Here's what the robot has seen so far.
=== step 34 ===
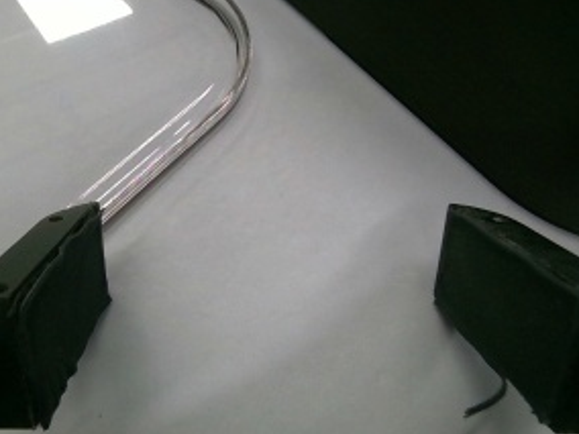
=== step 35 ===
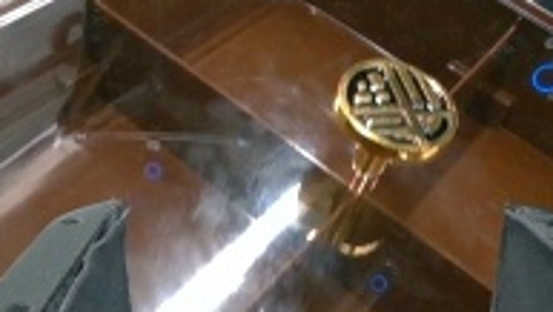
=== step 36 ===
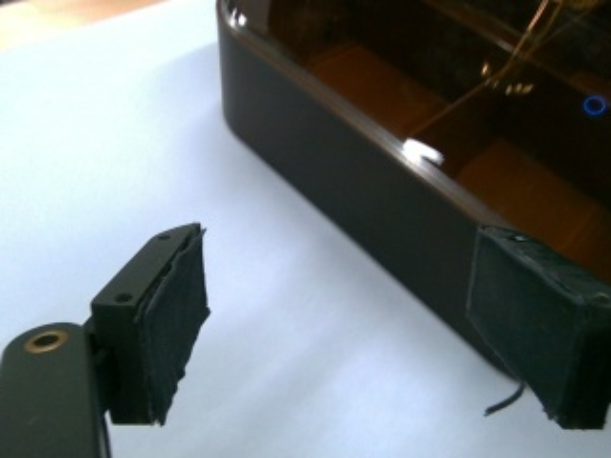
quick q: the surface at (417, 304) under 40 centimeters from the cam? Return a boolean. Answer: True
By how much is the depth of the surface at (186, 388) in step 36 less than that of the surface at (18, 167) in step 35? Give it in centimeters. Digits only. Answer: 7.4
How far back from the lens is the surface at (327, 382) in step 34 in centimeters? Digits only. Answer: 9.7
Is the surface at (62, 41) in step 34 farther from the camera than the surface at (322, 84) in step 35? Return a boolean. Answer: False
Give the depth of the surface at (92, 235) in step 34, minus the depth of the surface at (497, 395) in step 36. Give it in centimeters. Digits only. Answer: -9.2
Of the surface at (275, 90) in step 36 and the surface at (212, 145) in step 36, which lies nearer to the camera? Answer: surface at (275, 90) in step 36
